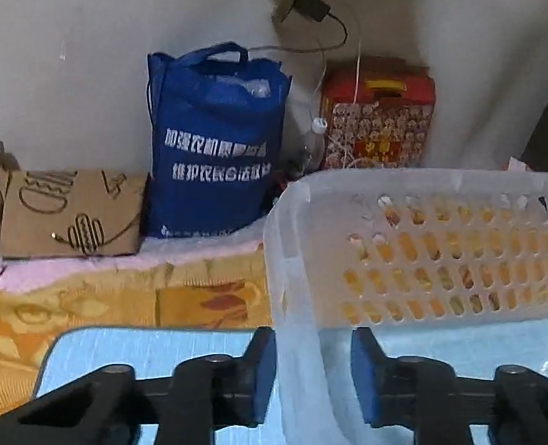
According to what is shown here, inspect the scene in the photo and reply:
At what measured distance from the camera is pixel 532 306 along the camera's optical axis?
0.990ft

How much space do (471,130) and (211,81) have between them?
710mm

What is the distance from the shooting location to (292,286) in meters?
0.181

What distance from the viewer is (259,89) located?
795mm

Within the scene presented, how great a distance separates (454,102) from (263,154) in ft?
1.755

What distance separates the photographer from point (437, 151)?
1.126 m

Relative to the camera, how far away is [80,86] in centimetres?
81.0

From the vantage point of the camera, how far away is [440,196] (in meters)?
0.257

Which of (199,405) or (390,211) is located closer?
(199,405)

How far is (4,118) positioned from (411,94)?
867 mm

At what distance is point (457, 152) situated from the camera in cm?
114.3

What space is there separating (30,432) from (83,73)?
2.827ft

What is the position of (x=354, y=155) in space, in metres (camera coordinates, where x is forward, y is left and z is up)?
(1.017, -0.180, 0.151)

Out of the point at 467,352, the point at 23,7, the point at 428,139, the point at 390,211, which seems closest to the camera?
the point at 390,211

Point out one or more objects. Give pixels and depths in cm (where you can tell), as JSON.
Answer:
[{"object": "brown cardboard bag", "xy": [72, 206], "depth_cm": 86.1}, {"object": "clear plastic basket", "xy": [529, 265]}, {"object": "blue bag", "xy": [214, 141], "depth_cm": 79.4}, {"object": "blue table", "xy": [164, 351], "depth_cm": 29.8}, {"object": "red box", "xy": [378, 123], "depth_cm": 97.4}]

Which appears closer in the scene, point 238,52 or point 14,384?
point 14,384

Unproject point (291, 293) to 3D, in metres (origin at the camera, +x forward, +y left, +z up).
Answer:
(0.177, -0.006, -0.027)

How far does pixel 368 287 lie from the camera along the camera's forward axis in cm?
27.6
